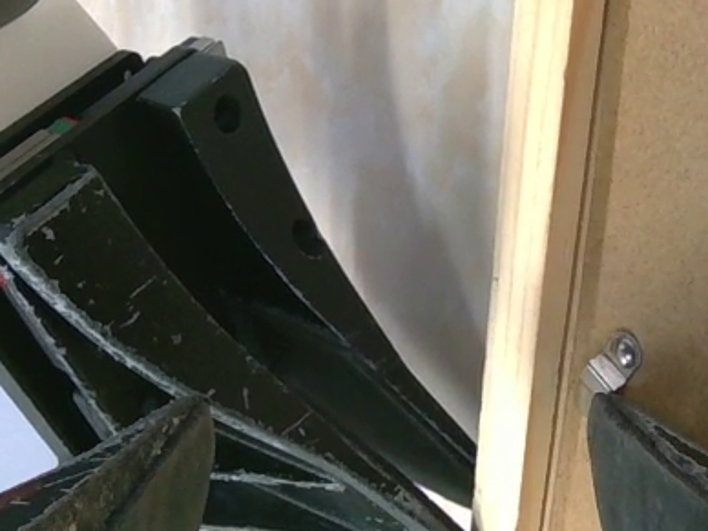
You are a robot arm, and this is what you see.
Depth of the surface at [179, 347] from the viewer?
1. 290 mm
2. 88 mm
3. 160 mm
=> 3
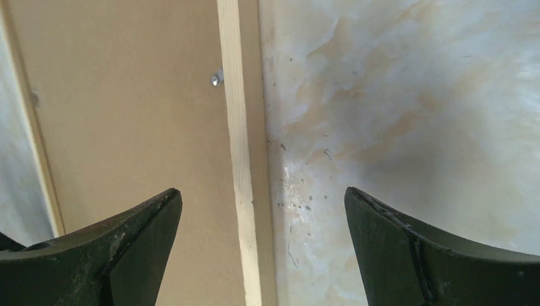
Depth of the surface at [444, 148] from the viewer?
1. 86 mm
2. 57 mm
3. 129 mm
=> 3
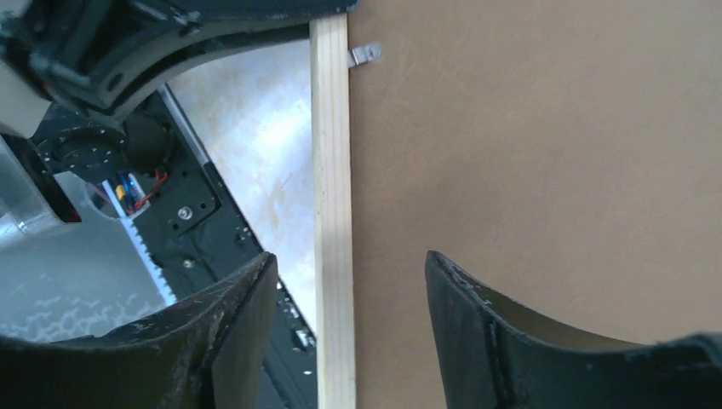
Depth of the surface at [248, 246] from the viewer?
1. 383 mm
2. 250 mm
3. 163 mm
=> 1
